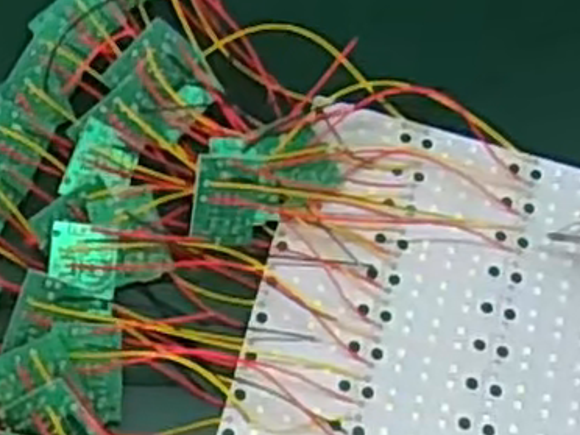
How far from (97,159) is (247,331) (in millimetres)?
91

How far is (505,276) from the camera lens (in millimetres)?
436

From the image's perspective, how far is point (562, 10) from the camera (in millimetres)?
512

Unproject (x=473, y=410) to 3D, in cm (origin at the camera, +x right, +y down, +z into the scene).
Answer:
(6.7, 7.3, 41.2)

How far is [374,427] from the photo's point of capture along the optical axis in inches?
15.82

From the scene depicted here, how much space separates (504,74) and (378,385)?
187 mm

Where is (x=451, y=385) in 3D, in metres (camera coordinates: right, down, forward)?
(0.060, 0.064, 0.415)

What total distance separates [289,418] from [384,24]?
0.239 meters

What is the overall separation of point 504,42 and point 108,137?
0.206 metres

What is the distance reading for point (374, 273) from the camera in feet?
1.408

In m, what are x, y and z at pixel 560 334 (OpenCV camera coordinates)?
(0.103, 0.045, 0.430)

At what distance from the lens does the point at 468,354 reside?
42.1 cm

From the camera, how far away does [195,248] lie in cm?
41.3

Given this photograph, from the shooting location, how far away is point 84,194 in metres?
0.406

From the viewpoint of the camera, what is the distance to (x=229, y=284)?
416mm

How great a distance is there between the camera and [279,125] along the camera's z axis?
0.435 meters
